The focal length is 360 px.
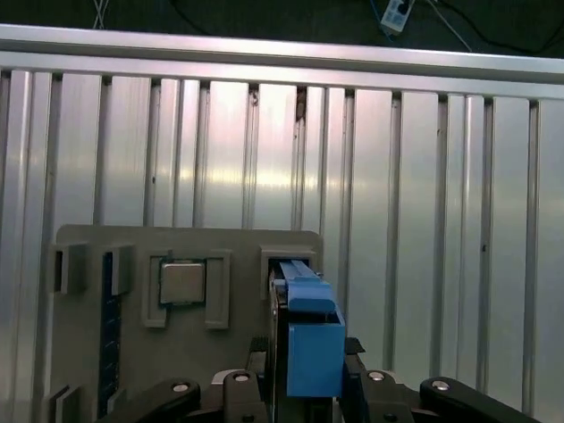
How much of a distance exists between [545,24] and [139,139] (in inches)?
58.30

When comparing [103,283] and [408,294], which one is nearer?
[103,283]

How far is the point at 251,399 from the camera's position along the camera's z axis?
9.7 centimetres

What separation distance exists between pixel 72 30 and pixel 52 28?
1.6 centimetres

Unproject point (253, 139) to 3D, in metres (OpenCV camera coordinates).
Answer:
(-0.024, -0.060, 0.295)

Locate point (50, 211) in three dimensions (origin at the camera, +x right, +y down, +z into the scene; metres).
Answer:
(-0.188, 0.000, 0.284)

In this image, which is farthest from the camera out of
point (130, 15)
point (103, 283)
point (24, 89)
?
point (130, 15)

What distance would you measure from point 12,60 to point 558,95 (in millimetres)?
456

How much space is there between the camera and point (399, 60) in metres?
0.299

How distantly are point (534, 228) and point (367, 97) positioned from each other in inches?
7.14

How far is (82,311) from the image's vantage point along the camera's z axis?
0.270 metres

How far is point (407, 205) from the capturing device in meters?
0.296

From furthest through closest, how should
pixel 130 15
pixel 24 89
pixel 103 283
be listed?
pixel 130 15, pixel 24 89, pixel 103 283

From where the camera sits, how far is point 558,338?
29.6cm

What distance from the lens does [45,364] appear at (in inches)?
10.89

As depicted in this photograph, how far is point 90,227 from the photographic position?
276mm

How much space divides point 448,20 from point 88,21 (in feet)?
3.872

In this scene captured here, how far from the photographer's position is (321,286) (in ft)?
0.444

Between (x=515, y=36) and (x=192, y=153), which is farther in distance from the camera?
(x=515, y=36)

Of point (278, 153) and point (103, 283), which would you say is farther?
point (278, 153)

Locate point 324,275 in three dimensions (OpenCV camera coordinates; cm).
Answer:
(3.5, 5.2, 28.8)

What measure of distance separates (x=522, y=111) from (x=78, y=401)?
431 mm

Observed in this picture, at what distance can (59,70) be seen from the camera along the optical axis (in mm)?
288
